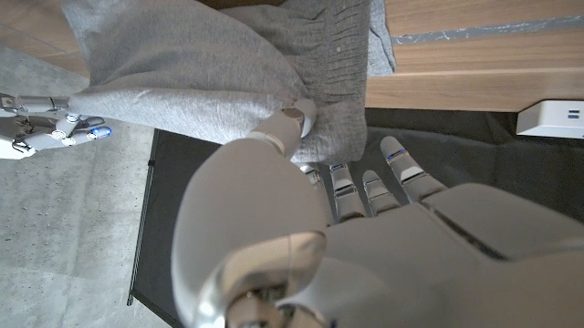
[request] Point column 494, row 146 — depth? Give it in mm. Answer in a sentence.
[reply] Point column 494, row 146 has a depth from the camera of 456 mm.
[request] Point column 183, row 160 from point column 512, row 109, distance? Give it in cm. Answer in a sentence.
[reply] A straight line from point column 183, row 160 to point column 512, row 109 would be 101.5 cm long.
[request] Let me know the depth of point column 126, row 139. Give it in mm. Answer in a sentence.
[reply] The estimated depth of point column 126, row 139 from the camera is 937 mm.
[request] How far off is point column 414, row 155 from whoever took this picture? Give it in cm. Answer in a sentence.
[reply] In this image, the depth of point column 414, row 155 is roughly 51.5 cm.
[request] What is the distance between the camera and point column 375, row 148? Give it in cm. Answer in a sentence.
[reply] Measured from the camera, point column 375, row 148 is 55.2 cm away.
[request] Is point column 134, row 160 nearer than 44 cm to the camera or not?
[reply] no
